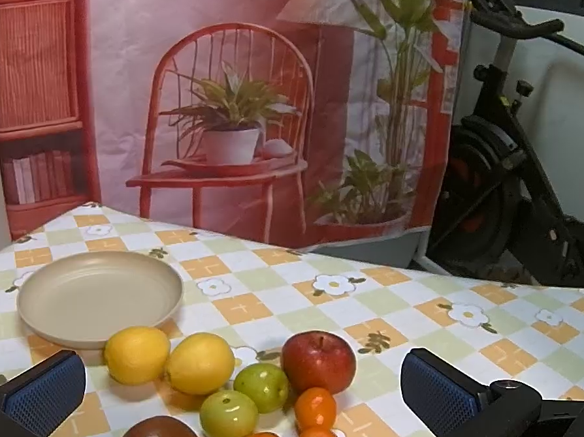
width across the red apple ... 6.6 centimetres.
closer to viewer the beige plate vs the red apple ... The red apple.
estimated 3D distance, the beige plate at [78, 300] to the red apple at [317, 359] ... 30.4 centimetres.
